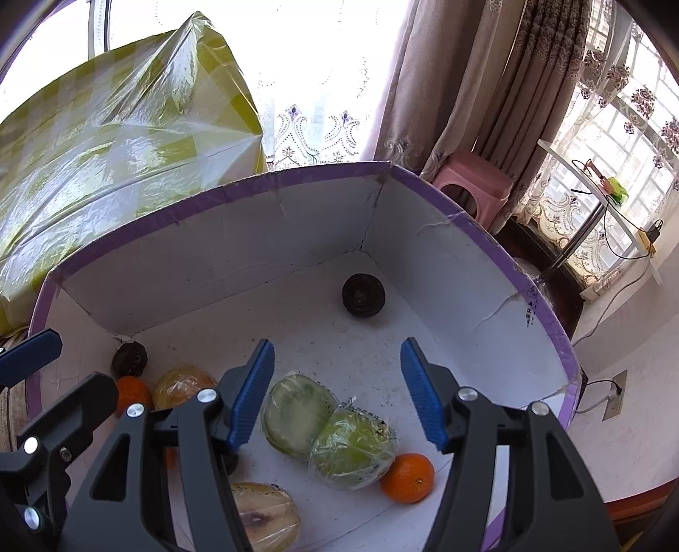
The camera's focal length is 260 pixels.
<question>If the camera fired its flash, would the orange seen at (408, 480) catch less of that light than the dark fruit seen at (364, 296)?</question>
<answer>No.</answer>
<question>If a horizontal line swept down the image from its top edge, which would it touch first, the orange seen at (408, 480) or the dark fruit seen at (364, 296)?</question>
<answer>The dark fruit.</answer>
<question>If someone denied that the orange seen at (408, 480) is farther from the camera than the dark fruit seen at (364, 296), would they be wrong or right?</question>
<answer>Right.</answer>
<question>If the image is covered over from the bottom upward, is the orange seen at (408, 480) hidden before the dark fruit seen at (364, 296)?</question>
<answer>Yes.</answer>
